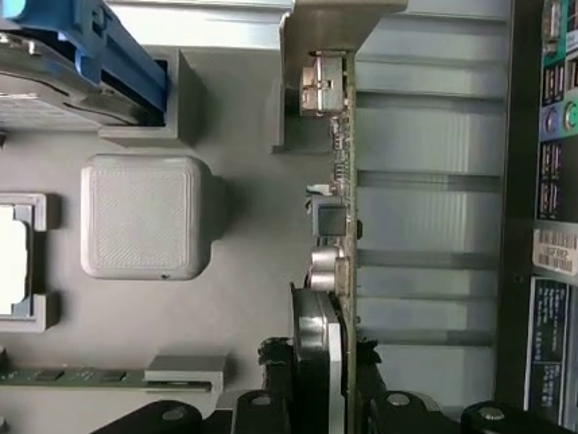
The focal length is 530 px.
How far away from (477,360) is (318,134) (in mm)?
140

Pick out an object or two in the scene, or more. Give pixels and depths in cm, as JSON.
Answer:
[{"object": "grey tray", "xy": [251, 239], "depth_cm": 26.0}, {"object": "gpu", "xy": [341, 210], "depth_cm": 14.4}]

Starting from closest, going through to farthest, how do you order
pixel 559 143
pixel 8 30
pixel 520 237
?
pixel 8 30
pixel 559 143
pixel 520 237

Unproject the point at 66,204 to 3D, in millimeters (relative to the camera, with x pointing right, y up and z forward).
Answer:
(-108, 6, 258)

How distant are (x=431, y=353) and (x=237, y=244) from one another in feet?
0.369

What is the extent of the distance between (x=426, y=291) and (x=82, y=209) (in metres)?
0.192

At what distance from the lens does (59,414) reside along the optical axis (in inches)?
10.34

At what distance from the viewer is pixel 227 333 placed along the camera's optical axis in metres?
0.262

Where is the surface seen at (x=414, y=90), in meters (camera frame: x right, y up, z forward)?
(0.062, 0.063, 0.263)

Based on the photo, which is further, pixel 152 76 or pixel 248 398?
pixel 152 76

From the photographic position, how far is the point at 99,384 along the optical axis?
23.9cm

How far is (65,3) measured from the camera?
0.110 meters

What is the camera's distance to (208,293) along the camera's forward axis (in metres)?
0.261

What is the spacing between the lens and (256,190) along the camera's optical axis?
0.850 feet

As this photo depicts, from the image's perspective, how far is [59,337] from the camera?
0.855 feet

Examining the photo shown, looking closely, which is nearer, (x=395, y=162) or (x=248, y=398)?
(x=248, y=398)

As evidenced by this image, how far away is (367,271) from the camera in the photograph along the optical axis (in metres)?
0.267
